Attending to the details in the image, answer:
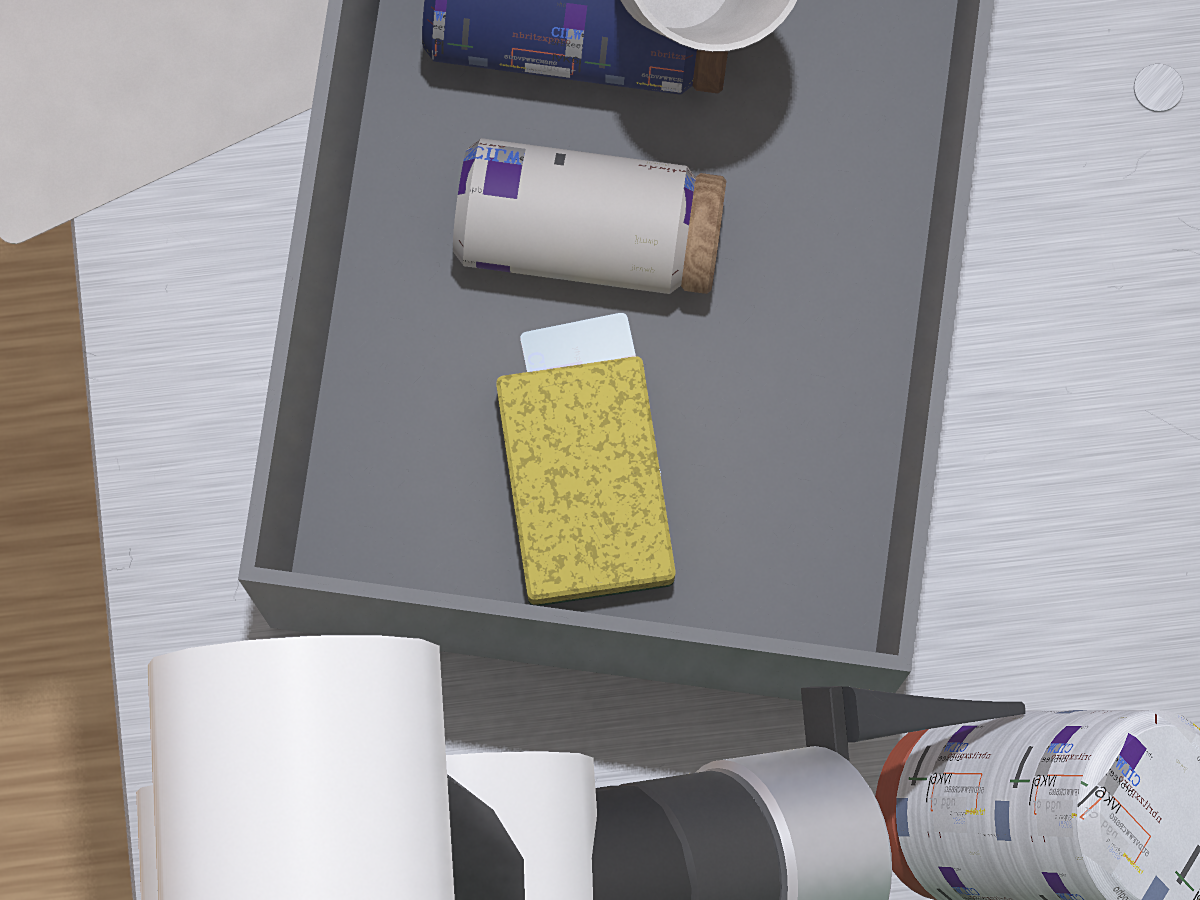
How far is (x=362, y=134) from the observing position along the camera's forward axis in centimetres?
183.9

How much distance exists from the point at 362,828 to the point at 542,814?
127mm

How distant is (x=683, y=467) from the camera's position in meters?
1.810

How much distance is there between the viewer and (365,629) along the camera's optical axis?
5.747ft

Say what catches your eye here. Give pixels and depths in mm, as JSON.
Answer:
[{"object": "sponge", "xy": [585, 481], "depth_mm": 1780}, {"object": "coin", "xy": [1158, 87], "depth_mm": 1847}]

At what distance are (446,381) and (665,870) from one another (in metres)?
0.566

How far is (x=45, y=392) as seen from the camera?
2774 millimetres

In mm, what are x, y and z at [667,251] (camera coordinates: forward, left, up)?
(1770, -32, 95)

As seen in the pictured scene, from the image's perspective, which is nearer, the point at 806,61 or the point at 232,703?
the point at 232,703

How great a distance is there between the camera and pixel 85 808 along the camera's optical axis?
271.9 centimetres

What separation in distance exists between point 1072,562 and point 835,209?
210 mm

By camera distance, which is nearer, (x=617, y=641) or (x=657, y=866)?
(x=657, y=866)

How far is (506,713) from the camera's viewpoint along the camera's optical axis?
1793 millimetres

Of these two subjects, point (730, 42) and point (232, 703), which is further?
point (730, 42)

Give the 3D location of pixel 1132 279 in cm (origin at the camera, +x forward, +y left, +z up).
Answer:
(183.2, -26.4, 8.5)

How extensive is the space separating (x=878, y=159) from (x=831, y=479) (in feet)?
0.537

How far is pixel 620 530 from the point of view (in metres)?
1.776

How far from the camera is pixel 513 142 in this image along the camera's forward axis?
6.032 ft
